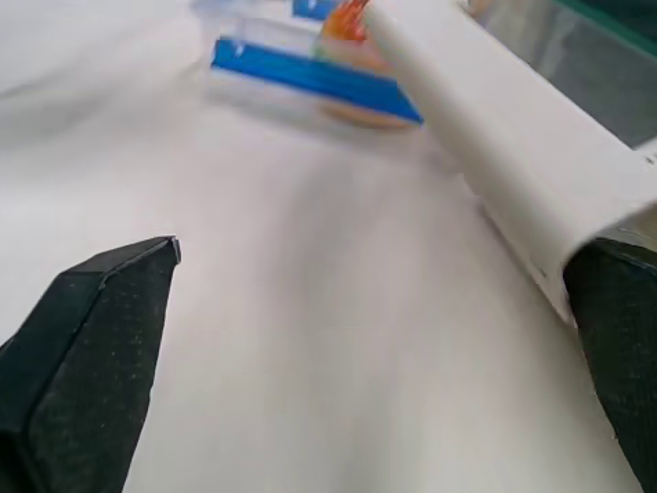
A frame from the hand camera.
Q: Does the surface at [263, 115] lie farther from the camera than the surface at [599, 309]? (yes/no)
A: Yes.
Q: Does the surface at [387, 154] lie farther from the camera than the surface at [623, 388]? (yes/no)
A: Yes.
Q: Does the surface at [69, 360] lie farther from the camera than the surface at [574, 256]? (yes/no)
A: No.
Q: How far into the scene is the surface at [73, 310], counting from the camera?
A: About 6.8 cm.
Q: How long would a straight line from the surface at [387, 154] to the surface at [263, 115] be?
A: About 8.7 cm.
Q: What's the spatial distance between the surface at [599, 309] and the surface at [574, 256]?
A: About 1.2 cm.
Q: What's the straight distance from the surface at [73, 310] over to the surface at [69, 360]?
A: About 0.8 cm.
